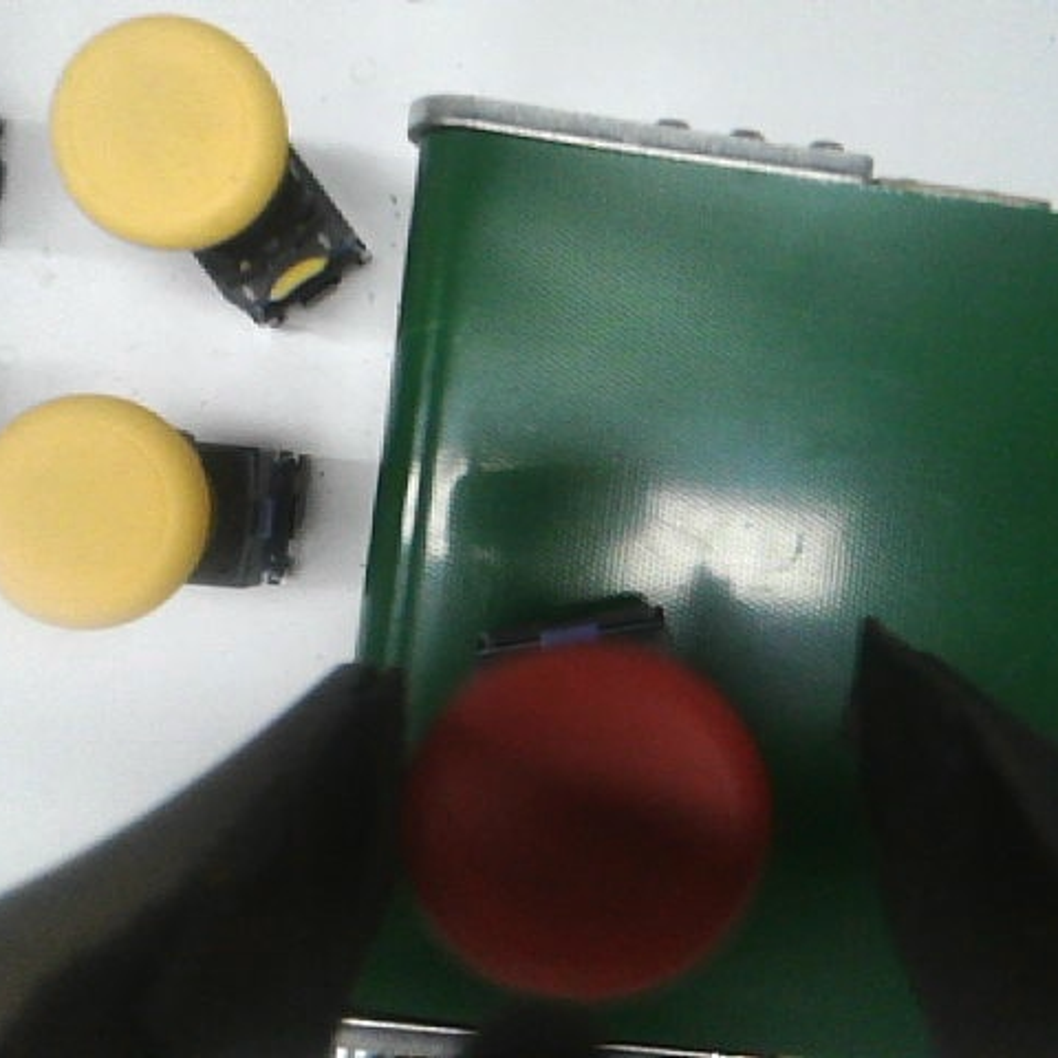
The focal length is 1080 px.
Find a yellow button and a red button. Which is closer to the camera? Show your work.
Yellow button: at (87, 494), depth ≈ 17.9 cm
Red button: at (587, 810), depth ≈ 12.2 cm
Compare the depths: 12.2 < 17.9
Closer: red button
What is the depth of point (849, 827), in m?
0.189
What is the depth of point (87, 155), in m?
0.179
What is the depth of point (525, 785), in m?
0.123
